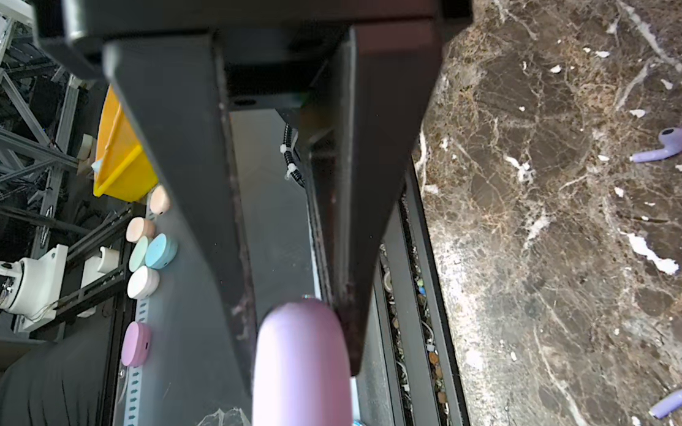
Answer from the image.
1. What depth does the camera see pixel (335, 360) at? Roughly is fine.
8 centimetres
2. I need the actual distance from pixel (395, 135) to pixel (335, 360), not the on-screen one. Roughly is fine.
5 centimetres
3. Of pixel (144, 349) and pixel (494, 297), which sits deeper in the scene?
pixel (144, 349)
